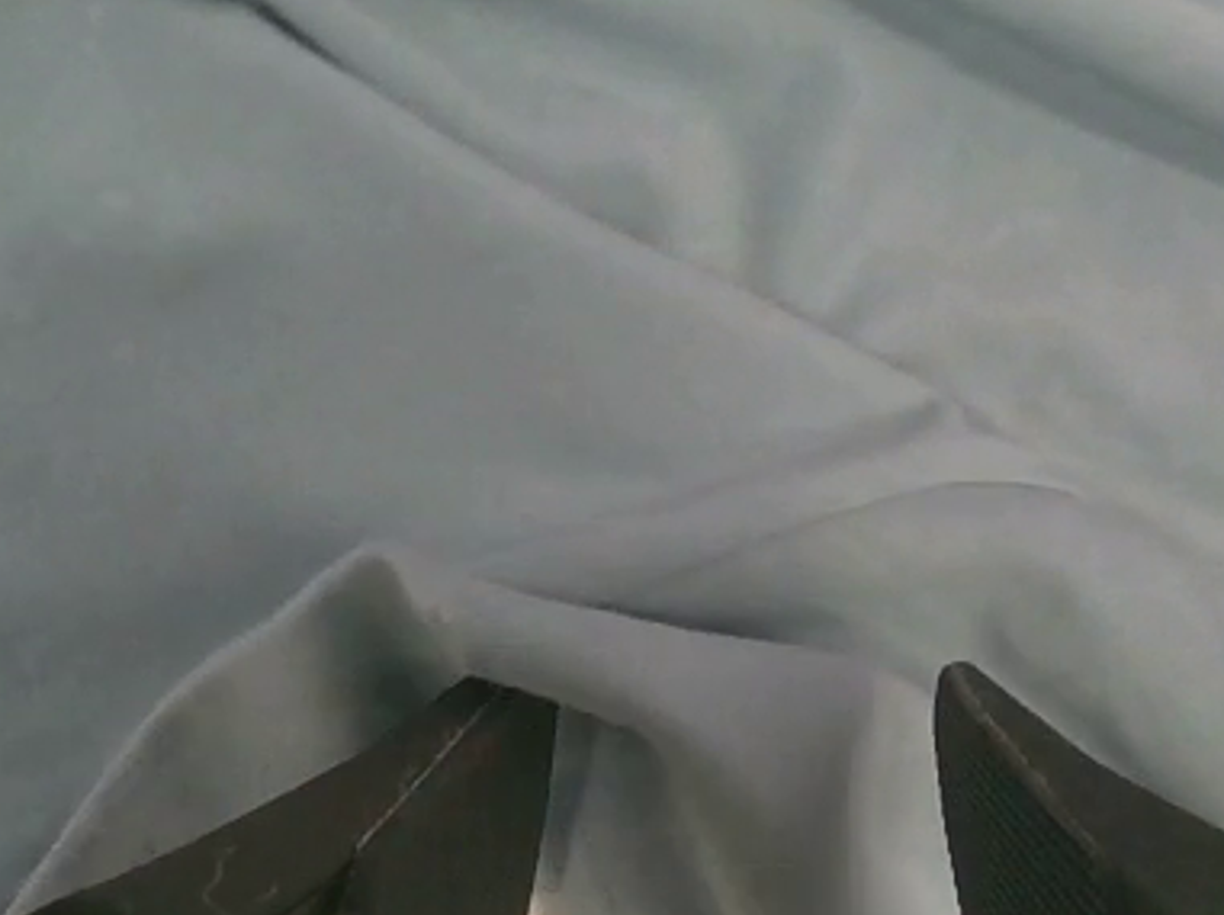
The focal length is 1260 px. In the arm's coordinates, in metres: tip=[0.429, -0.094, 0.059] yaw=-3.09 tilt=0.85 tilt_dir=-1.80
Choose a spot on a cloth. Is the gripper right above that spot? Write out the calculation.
Cloth: at (695, 245)
Going straight down, the gripper lands at: (704, 665)
Gap right in the picture ≈ 0.005 m
Gap up in the picture ≈ 0.057 m
Picture right, in the arm's axes = (cos(yaw), sin(yaw)) = (cos(-3.09), sin(-3.09)) = (-0.999, -0.052)
Picture up, in the arm's axes = (-sin(yaw), cos(yaw)) = (0.052, -0.999)
Move = gap right × picture right + gap up × picture up = 0.005 × (-0.999, -0.052) + 0.057 × (0.052, -0.999) = (-0.002, -0.057) m
Goal = tip + move = (0.429, -0.094) + (-0.002, -0.057) = (0.427, -0.151) m
Distance to move = √((-0.002)² + (-0.057)²) = 0.057 m
Lined up (within 0.02 m)? 0.057 ≥ 0.02, so no
